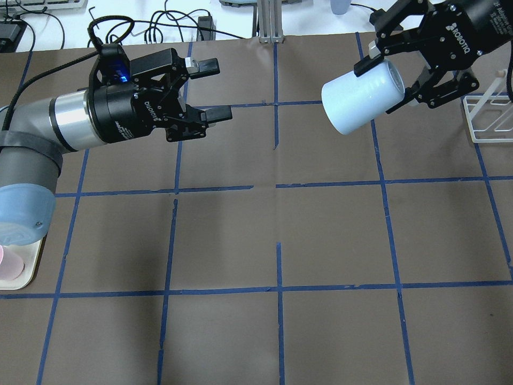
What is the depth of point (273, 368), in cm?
71.9
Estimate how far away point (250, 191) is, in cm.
88.1
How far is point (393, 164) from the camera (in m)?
0.896
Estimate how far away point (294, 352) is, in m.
0.731
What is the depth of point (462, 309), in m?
0.748
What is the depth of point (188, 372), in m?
0.728
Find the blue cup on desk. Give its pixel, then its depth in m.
(338, 7), 1.177 m
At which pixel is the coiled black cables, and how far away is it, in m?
(200, 20), 1.213 m
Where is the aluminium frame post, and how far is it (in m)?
(270, 12), 0.971 m
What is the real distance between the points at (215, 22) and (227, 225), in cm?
73.4
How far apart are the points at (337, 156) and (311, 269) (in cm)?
28.2
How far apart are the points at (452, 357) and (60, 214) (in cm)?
90.0
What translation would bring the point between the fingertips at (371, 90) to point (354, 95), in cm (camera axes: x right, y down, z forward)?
-2.8, 1.3, -2.4
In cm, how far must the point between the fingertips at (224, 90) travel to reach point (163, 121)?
9.4
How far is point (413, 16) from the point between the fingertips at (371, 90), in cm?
10.1
